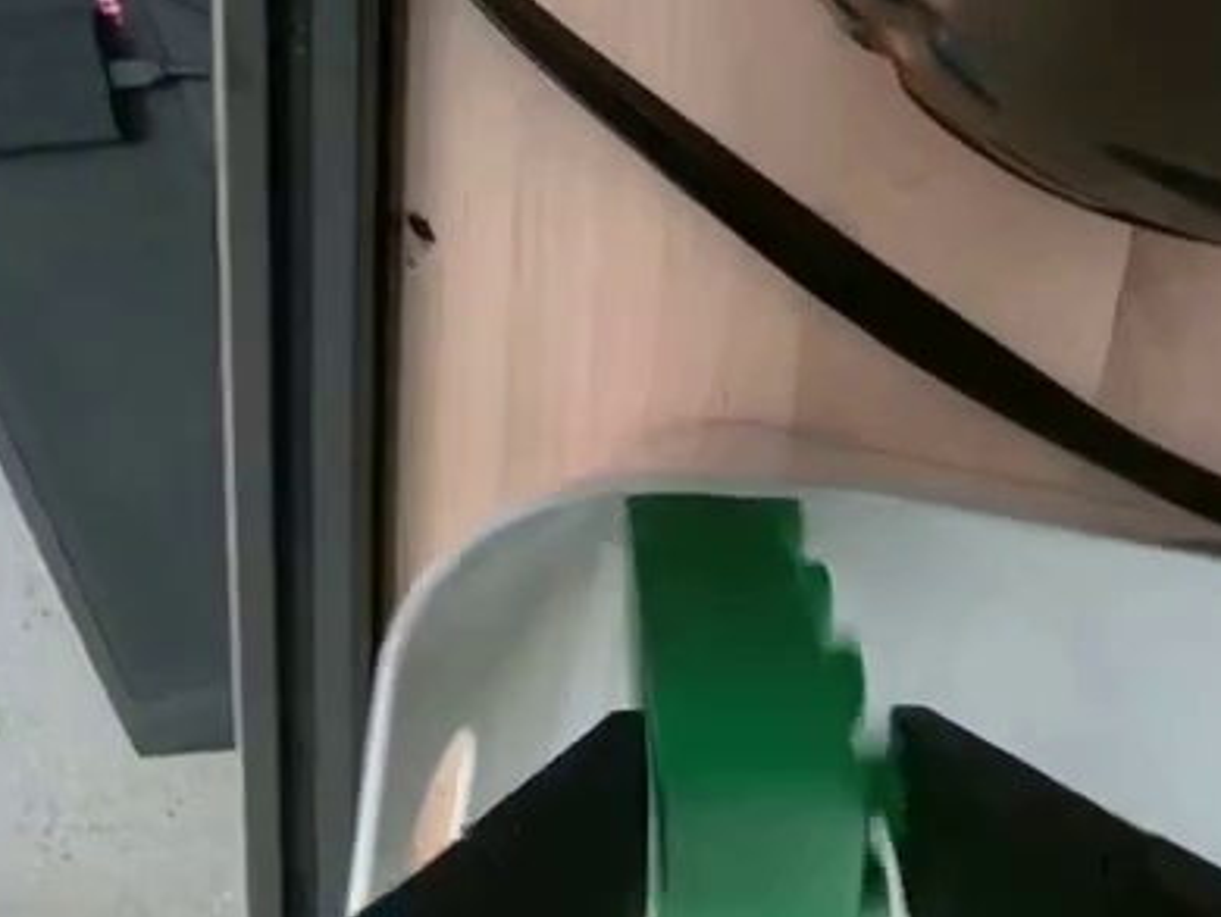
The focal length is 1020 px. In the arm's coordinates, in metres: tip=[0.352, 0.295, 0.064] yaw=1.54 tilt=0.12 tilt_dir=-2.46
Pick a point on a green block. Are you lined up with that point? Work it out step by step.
Green block: at (749, 758)
Where the gripper would land: (762, 741)
Gap right in the image ≈ -0.001 m
Gap up in the image ≈ 0.008 m
Image right, in the arm's axes = (cos(yaw), sin(yaw)) = (cos(1.54), sin(1.54)) = (0.031, 1.000)
Image up, in the arm's axes = (-sin(yaw), cos(yaw)) = (-1.000, 0.031)
Move = gap right * image right + gap up * image up = -0.001 * (0.031, 1.000) + 0.008 * (-1.000, 0.031) = (-0.008, -0.001) m
Target = tip + move = (0.352, 0.295) + (-0.008, -0.001) = (0.344, 0.294) m
Distance to move = sqrt((-0.008)^2 + (-0.001)^2) = 0.008 m
Lined up (within 0.02 m)? 0.008 < 0.02, so yes
